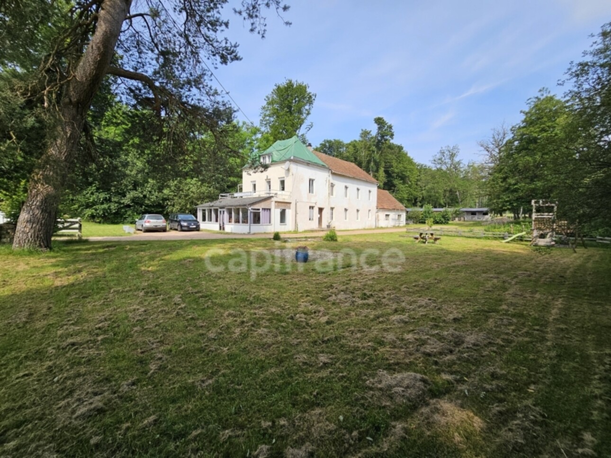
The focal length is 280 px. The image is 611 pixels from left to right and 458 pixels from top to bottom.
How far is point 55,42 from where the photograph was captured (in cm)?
850

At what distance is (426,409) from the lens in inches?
94.3

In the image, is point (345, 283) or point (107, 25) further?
point (107, 25)

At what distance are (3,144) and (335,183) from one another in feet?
87.9

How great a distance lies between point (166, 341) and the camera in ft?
11.6

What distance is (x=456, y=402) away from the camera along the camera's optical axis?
249 cm

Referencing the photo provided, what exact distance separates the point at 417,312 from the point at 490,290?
2.66 meters

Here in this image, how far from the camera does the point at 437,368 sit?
10.0 feet

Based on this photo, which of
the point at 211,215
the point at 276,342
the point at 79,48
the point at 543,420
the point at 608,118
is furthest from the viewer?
the point at 211,215

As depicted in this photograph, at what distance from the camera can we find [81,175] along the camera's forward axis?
11570 millimetres

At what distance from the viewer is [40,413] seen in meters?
2.25

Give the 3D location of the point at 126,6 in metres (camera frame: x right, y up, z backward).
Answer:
(-5.69, 7.08, -8.77)

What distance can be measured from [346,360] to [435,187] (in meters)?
66.7

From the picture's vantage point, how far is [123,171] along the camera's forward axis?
13.9 m

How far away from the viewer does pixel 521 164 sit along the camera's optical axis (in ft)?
85.1

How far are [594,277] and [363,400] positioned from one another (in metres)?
9.02

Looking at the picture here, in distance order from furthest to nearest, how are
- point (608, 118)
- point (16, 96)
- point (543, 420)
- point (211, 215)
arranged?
1. point (211, 215)
2. point (16, 96)
3. point (608, 118)
4. point (543, 420)

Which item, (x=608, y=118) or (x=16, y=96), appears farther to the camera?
(x=16, y=96)

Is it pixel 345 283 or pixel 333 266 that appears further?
pixel 333 266

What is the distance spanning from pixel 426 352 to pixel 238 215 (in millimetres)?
23763

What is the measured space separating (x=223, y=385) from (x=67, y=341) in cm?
233

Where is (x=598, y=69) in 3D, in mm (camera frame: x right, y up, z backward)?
(5467, 2979, -5148)

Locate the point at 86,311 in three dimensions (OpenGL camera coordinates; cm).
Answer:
(-360, -135, -455)
